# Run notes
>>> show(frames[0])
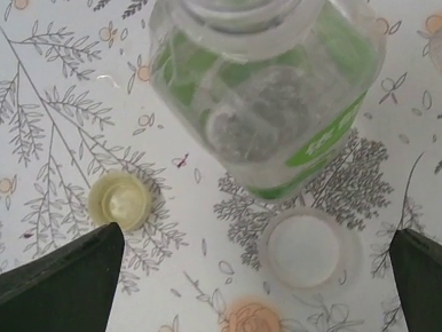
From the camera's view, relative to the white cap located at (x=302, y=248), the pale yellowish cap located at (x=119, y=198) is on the left.
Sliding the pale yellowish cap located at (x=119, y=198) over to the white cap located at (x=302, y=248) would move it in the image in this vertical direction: down.
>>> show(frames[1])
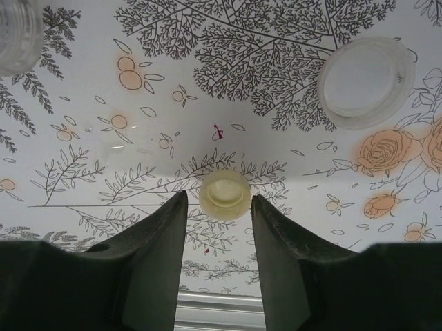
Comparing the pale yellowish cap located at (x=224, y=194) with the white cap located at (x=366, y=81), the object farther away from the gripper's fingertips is the white cap.
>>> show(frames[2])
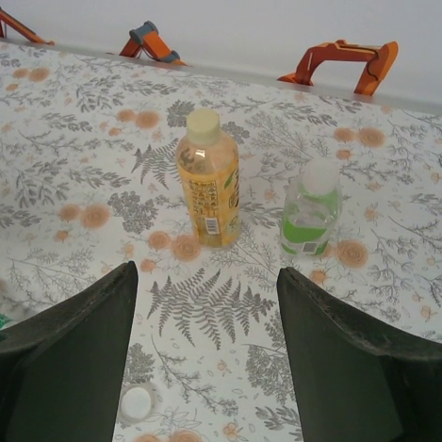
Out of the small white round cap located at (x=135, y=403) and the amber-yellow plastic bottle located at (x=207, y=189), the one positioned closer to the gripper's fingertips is the amber-yellow plastic bottle.
